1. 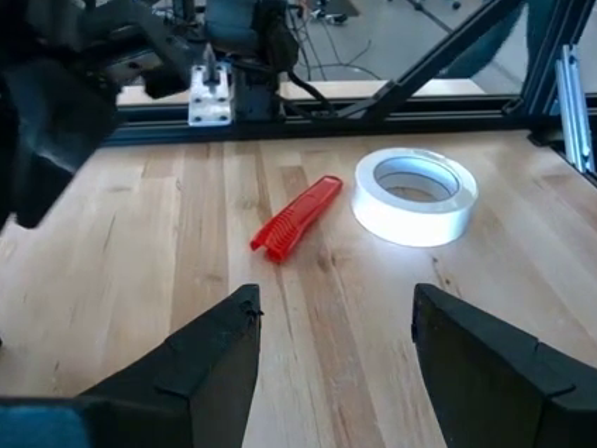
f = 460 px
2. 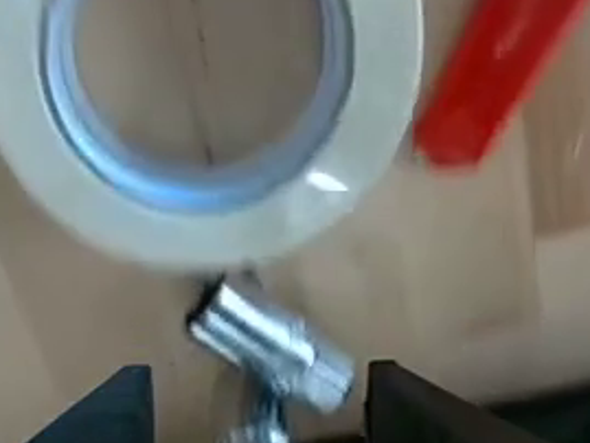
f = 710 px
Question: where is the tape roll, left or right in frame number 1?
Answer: right

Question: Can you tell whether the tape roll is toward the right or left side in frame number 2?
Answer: left

